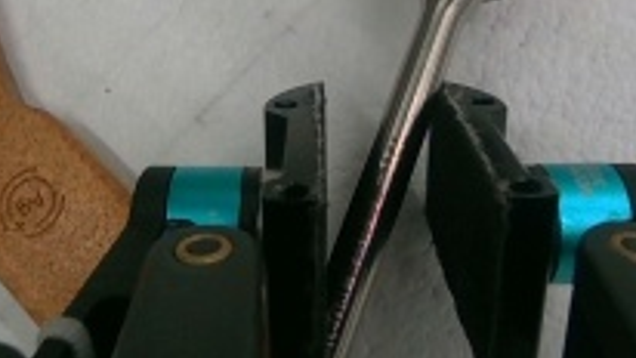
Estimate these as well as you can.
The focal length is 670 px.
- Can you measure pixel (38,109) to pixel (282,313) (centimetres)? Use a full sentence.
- Pixel (38,109) and pixel (282,313) are 6.9 cm apart.
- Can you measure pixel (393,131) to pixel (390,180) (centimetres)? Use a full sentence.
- Pixel (393,131) and pixel (390,180) are 0.6 cm apart.
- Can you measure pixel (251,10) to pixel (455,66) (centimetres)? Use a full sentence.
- Pixel (251,10) and pixel (455,66) are 3.9 cm apart.
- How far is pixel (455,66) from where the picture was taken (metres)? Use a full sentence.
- In camera coordinates, pixel (455,66) has a depth of 0.116 m.
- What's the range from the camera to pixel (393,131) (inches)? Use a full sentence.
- Pixel (393,131) sits 3.4 in from the camera.
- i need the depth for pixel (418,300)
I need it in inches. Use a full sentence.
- The estimated depth of pixel (418,300) from the camera is 4.2 in.
